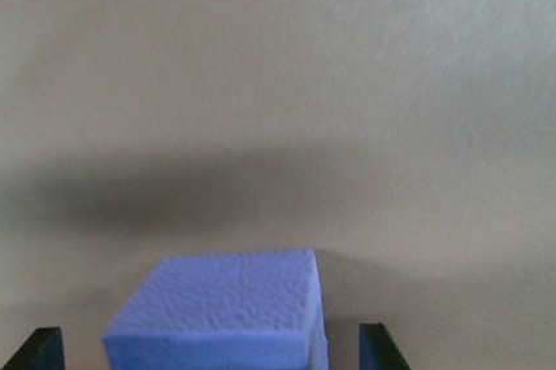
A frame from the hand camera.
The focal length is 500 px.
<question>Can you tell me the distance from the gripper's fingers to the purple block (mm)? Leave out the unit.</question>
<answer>37</answer>
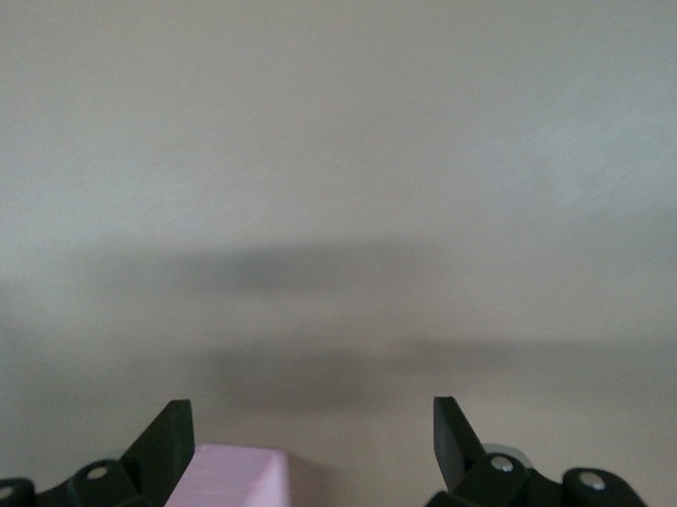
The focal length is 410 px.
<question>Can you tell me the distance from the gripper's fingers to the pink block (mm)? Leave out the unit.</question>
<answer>135</answer>
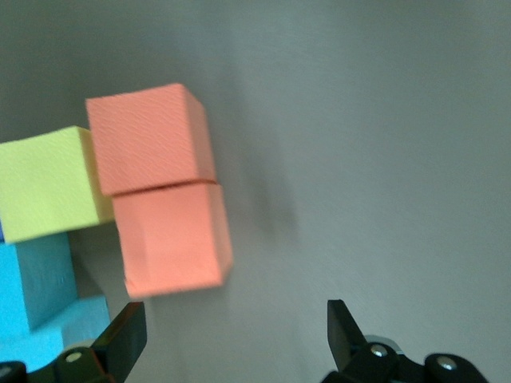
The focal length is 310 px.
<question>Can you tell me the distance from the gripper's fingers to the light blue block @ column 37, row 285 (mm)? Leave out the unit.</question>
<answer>142</answer>
